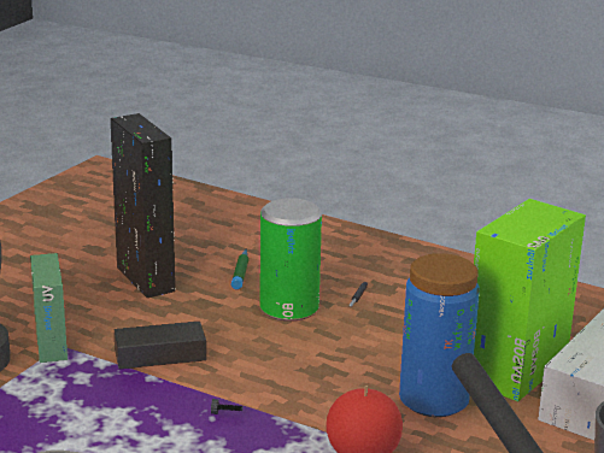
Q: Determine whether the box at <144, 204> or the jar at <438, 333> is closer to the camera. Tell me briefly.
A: Pretty sure it's the jar.
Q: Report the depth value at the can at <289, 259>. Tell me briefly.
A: The depth is 1.37 metres.
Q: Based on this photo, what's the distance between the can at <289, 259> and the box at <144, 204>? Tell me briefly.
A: Somewhere around 0.17 metres.
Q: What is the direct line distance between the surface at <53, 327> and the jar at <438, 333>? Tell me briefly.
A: That's roughly 0.39 metres.
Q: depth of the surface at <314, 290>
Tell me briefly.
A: Roughly 1.40 metres.
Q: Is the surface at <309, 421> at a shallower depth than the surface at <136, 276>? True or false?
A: true
